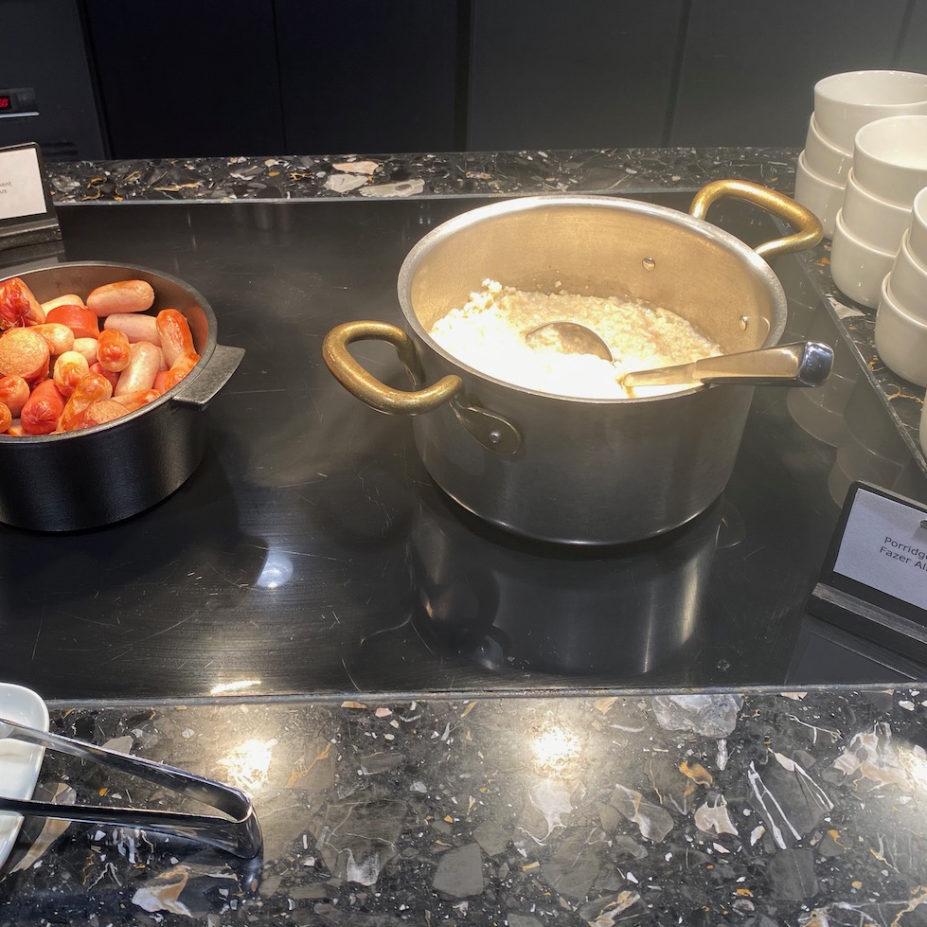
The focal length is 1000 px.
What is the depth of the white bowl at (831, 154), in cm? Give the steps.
Edges: (810, 116), (844, 184)
Physical size ~ 9.6 cm
Size in pixels = sqrt((844 - 810)**2 + (184 - 116)**2) = 76 px
Distance from the camera = focal length * physical size / size in pixels = 1000 * 9.6 / 76 = 126.3 cm
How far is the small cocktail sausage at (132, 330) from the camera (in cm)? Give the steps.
Edges: (103, 326), (157, 329)
Physical size ~ 5.5 cm
Size in pixels = sqrt((157 - 103)**2 + (329 - 326)**2) = 54 px
Distance from the camera = focal length * physical size / size in pixels = 1000 * 5.5 / 54 = 101.9 cm
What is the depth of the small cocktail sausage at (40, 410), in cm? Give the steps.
Edges: (51, 379), (30, 435)
Physical size ~ 5.3 cm
Size in pixels = sqrt((51 - 30)**2 + (435 - 379)**2) = 60 px
Distance from the camera = focal length * physical size / size in pixels = 1000 * 5.3 / 60 = 88.3 cm
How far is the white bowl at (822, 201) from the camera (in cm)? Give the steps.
Edges: (799, 154), (829, 237)
Physical size ~ 11.3 cm
Size in pixels = sqrt((829 - 799)**2 + (237 - 154)**2) = 88 px
Distance from the camera = focal length * physical size / size in pixels = 1000 * 11.3 / 88 = 128.4 cm
